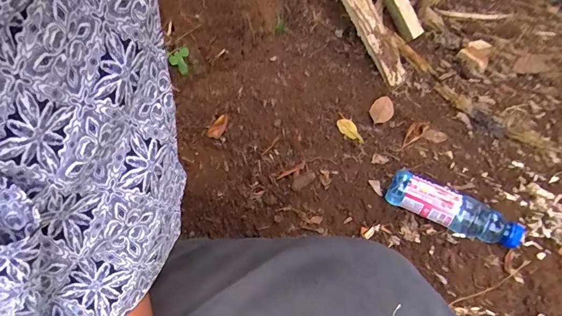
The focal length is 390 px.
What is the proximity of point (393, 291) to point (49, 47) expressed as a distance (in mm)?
267

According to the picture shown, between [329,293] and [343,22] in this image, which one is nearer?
[329,293]

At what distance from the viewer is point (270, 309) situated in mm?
284

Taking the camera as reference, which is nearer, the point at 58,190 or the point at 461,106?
the point at 58,190

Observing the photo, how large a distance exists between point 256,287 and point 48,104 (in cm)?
19.1

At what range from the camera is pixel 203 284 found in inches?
11.77

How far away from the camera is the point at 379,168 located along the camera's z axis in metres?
0.806

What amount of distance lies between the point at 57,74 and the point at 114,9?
0.134 ft

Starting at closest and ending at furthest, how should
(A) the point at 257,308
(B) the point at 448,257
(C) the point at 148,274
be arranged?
(C) the point at 148,274, (A) the point at 257,308, (B) the point at 448,257

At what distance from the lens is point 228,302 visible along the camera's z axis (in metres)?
0.285

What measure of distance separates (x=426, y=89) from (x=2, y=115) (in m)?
1.111

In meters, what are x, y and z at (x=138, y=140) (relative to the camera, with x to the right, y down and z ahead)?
(-0.073, -0.009, 0.200)

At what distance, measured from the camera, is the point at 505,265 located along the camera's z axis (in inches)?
26.30

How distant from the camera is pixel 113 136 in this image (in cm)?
18.4

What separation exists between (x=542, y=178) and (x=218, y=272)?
2.903 feet

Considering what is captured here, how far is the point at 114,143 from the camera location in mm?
188

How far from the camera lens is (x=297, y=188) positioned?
2.362 feet

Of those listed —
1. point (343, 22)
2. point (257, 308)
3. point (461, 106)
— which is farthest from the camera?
point (343, 22)

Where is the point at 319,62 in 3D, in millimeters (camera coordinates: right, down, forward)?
(105, -258, 1049)

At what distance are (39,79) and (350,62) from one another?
0.998 meters

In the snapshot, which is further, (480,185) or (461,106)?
(461,106)

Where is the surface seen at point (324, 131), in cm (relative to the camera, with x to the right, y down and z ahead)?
(9.6, -5.8, 86.8)

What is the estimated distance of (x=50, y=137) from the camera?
0.167 m
